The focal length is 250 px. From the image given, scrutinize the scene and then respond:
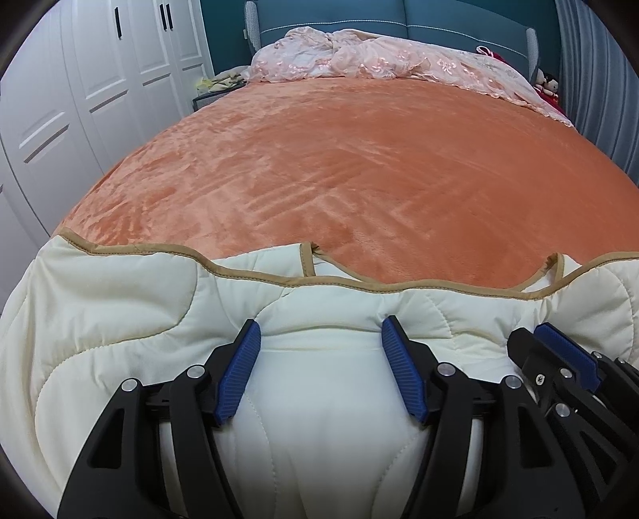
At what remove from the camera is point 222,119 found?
1.445 ft

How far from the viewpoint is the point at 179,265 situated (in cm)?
10.6

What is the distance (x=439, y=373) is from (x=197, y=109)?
1780mm

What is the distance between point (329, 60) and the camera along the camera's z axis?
79.6cm

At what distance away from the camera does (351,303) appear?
116 mm

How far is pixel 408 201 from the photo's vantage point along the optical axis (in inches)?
7.16

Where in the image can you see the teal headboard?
(439, 20)

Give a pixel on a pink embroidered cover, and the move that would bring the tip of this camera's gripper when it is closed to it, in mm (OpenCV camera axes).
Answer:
[380, 60], offset (249, -849, 608)

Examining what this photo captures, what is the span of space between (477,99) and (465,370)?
863mm

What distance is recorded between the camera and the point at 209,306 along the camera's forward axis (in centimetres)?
10.6

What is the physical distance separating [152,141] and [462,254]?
24.90 inches

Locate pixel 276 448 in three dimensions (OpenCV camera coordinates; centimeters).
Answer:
(-1.5, 6.6, 6.5)

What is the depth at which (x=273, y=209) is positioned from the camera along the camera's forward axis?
0.190m

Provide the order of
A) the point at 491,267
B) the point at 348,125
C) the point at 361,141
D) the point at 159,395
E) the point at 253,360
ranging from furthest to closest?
the point at 348,125, the point at 361,141, the point at 491,267, the point at 253,360, the point at 159,395

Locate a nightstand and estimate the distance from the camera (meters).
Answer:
(208, 95), 1.187 meters

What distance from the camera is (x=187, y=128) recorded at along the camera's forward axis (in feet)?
1.476

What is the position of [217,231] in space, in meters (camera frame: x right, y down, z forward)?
(-0.079, -0.021, 0.179)

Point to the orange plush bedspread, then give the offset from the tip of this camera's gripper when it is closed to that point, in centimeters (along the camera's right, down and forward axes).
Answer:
(340, 168), offset (2.0, -12.3, 9.6)

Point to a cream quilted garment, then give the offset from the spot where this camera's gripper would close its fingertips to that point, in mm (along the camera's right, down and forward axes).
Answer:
(119, 319), offset (-96, -6, -44)

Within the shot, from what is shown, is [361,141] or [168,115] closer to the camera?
[361,141]

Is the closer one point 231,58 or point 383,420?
point 383,420

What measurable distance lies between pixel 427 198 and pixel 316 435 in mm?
182
